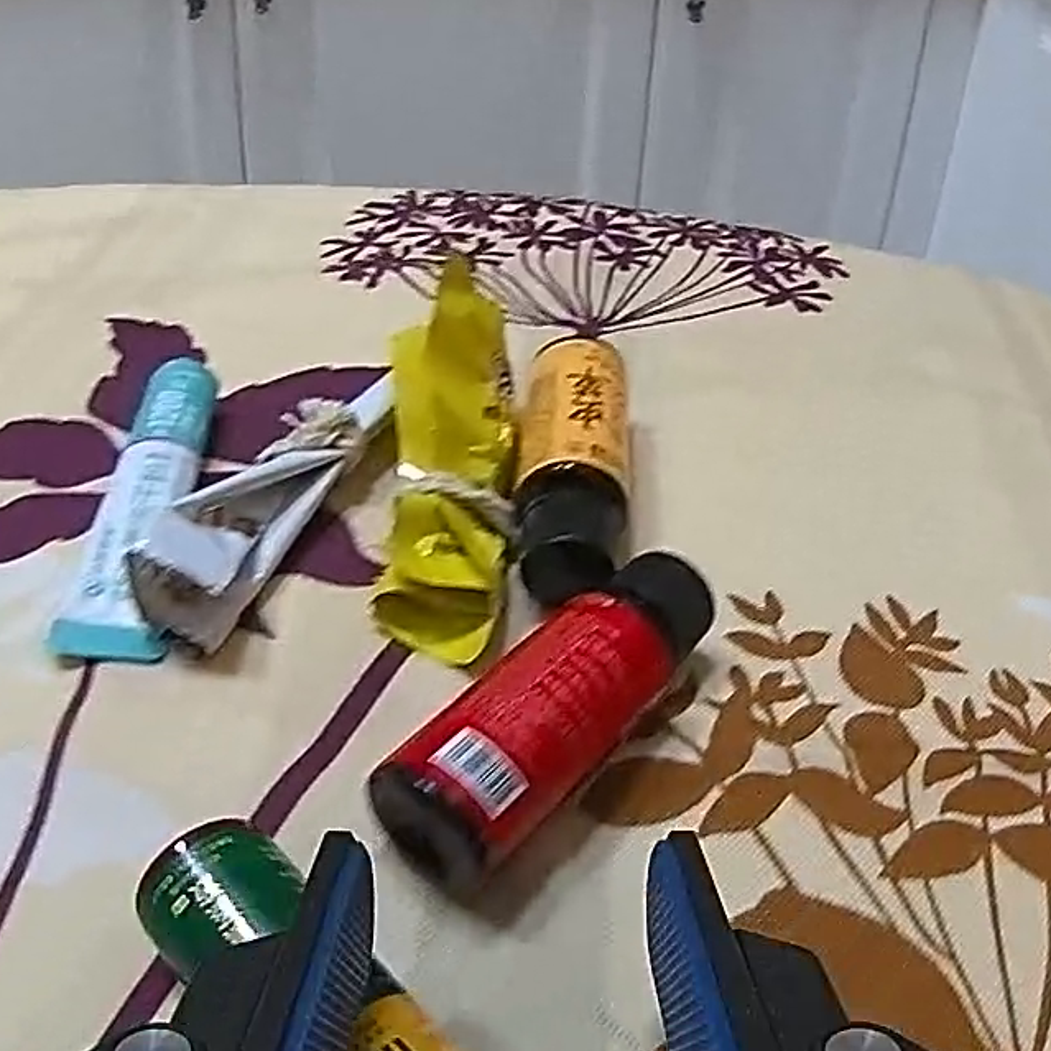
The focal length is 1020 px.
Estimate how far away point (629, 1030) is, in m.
0.139
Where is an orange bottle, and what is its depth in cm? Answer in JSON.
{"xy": [579, 448], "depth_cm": 20.4}
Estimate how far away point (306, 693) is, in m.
0.184
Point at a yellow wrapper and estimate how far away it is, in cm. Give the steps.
Position in the image: (453, 456)
Endpoints: (398, 457), (507, 465)
Size in pixels = √((507 - 398)² + (465 - 457)²) = 109 px
Physical size ≈ 2.3 cm
Depth = focal length · physical size / size in pixels = 1020 · 2.3 / 109 = 21.5 cm
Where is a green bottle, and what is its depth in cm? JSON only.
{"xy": [224, 892], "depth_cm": 12.9}
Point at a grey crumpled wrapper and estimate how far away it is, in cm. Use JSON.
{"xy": [245, 523], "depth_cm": 20.2}
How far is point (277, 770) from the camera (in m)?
0.172
